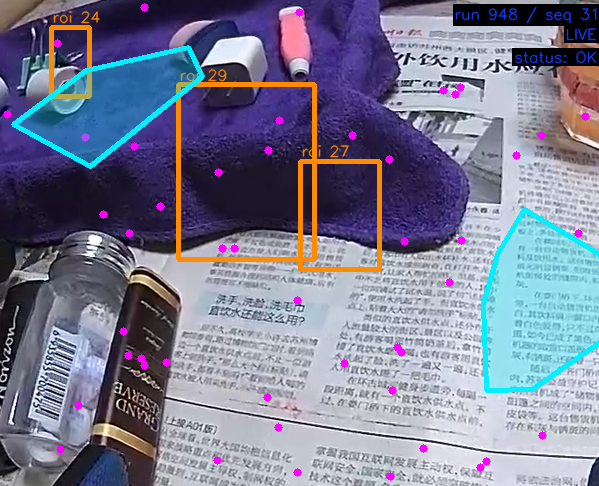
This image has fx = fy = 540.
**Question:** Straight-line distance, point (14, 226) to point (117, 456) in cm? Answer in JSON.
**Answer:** {"value_cm": 16.2}

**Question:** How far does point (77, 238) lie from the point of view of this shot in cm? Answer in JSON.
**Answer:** {"value_cm": 18.2}

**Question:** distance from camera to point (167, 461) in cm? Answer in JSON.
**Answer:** {"value_cm": 15.0}

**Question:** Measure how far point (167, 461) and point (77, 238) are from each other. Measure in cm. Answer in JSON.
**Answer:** {"value_cm": 8.4}

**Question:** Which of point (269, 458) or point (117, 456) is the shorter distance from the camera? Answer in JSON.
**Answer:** {"value": "point (117, 456)"}

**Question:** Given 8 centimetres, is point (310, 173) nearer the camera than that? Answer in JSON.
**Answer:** {"value": false}

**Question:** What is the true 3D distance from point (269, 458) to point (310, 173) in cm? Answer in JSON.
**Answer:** {"value_cm": 9.6}

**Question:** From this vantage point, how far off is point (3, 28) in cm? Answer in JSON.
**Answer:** {"value_cm": 52.2}

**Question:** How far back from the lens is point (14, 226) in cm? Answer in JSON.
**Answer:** {"value_cm": 22.7}

